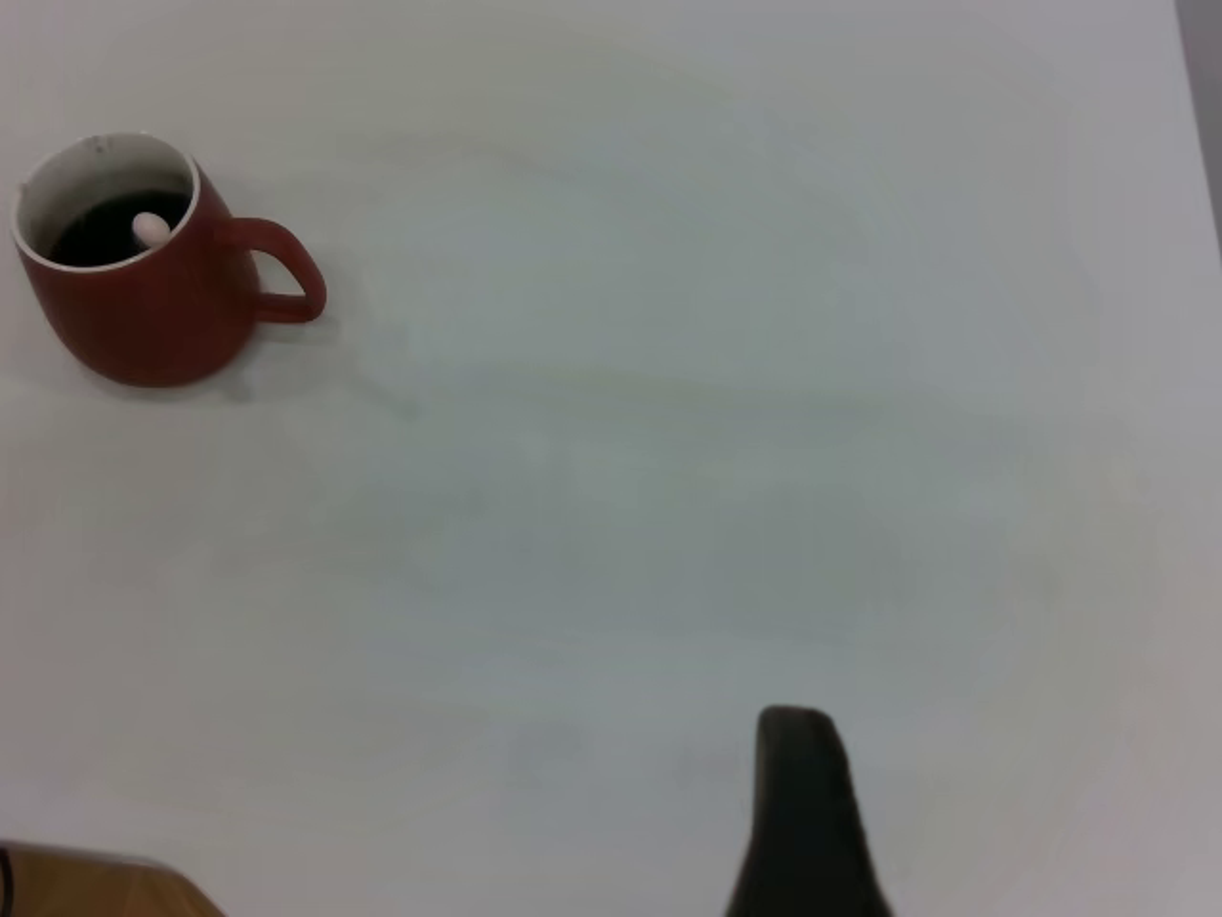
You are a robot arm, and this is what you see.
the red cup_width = 9 centimeters.
